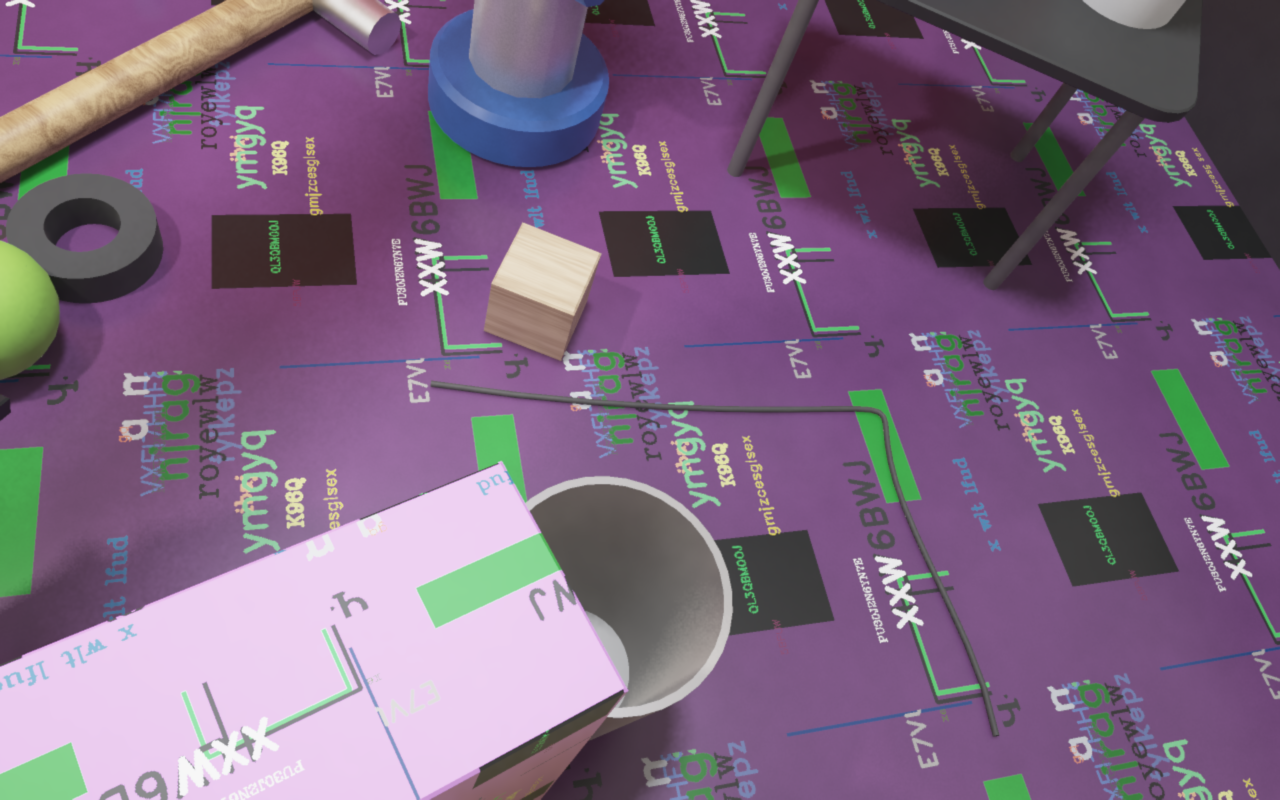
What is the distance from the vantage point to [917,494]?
1.689 ft

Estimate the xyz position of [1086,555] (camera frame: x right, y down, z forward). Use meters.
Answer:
(0.230, 0.080, 0.519)

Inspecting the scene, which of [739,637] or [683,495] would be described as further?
[683,495]

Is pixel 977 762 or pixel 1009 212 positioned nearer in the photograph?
pixel 977 762

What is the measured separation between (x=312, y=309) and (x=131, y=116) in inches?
5.99

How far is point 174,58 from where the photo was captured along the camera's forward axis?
52.3cm

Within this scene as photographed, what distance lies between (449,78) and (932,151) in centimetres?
31.4

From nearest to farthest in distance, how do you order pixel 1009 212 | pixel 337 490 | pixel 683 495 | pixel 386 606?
pixel 386 606
pixel 337 490
pixel 683 495
pixel 1009 212

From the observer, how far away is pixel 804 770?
42.9 cm

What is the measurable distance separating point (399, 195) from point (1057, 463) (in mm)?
383

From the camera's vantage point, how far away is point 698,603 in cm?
37.1

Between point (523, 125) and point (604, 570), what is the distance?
256 millimetres

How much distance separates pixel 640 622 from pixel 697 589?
0.179 feet

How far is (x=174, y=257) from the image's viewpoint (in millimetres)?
488

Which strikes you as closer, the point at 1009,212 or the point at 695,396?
the point at 695,396

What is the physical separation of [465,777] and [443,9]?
0.533 m

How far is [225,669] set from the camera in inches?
7.76

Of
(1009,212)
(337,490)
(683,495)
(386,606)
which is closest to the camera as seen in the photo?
(386,606)

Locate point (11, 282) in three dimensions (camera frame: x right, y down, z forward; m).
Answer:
(-0.254, -0.047, 0.406)

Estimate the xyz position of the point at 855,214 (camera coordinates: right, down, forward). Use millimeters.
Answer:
(130, -112, 609)

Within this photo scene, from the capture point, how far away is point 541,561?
22.3cm

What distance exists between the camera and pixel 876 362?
1.815 ft

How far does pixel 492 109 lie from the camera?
1.762 ft
